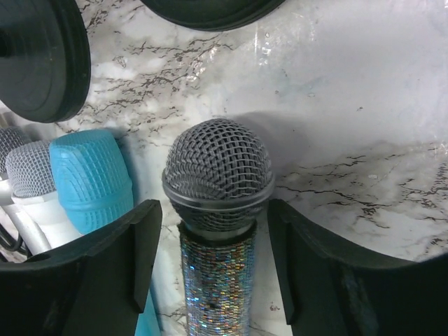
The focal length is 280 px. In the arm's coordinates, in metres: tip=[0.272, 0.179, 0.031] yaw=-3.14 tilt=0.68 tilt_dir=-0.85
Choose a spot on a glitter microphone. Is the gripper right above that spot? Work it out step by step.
Glitter microphone: pixel (218, 175)
Spot straight below the gripper: (214, 205)
Gap right in the picture: about 0.015 m
Gap up in the picture: about 0.029 m
Picture right, in the arm's axes = (cos(yaw), sin(yaw)) = (cos(-3.14), sin(-3.14)) = (-1.000, -0.002)
Picture up, in the arm's axes = (-sin(yaw), cos(yaw)) = (0.002, -1.000)
Move = gap right * picture right + gap up * picture up = 0.015 * (-1.000, -0.002) + 0.029 * (0.002, -1.000) = (-0.015, -0.029) m
Target = tip + move = (0.272, 0.179) + (-0.015, -0.029) = (0.257, 0.150) m
Length of the move = sqrt((-0.015)^2 + (-0.029)^2) = 0.033 m
Lined up (within 0.02 m)? 0.033 >= 0.02, so no
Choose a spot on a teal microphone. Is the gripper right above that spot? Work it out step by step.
Teal microphone: pixel (91, 178)
Spot straight below the gripper: (214, 205)
Gap right in the picture: about -0.071 m
Gap up in the picture: about 0.010 m
Picture right, in the arm's axes = (cos(yaw), sin(yaw)) = (cos(-3.14), sin(-3.14)) = (-1.000, -0.002)
Picture up, in the arm's axes = (-sin(yaw), cos(yaw)) = (0.002, -1.000)
Move = gap right * picture right + gap up * picture up = -0.071 * (-1.000, -0.002) + 0.010 * (0.002, -1.000) = (0.071, -0.010) m
Target = tip + move = (0.272, 0.179) + (0.071, -0.010) = (0.343, 0.169) m
Length of the move = sqrt(0.071^2 + (-0.010)^2) = 0.072 m
Lined up (within 0.02 m)? 0.072 >= 0.02, so no
